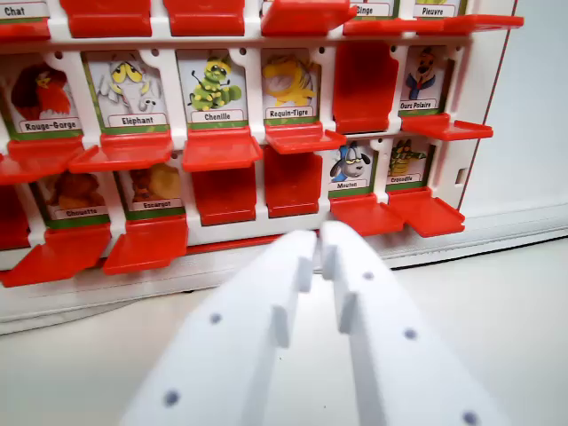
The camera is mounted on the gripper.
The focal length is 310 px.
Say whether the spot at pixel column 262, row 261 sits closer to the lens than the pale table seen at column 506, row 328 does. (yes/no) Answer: Yes
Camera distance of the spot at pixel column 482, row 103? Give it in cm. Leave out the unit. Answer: 14.9
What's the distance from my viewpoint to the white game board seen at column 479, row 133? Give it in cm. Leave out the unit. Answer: 12.9
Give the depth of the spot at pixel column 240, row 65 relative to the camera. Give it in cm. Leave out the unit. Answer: 12.1
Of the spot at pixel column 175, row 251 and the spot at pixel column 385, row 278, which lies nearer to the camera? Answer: spot at pixel column 385, row 278
